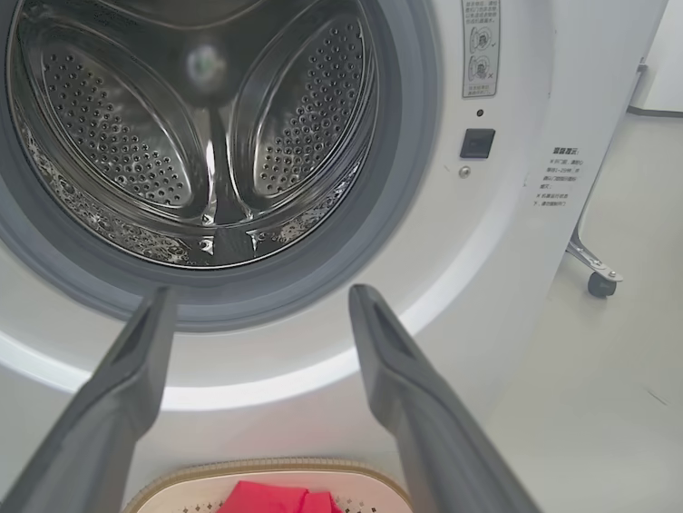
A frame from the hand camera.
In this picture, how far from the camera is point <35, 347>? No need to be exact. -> 31 centimetres
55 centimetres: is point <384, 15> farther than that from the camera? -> no
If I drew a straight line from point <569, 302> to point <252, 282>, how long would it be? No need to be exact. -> 87 centimetres
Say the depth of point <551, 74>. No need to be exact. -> 30 centimetres
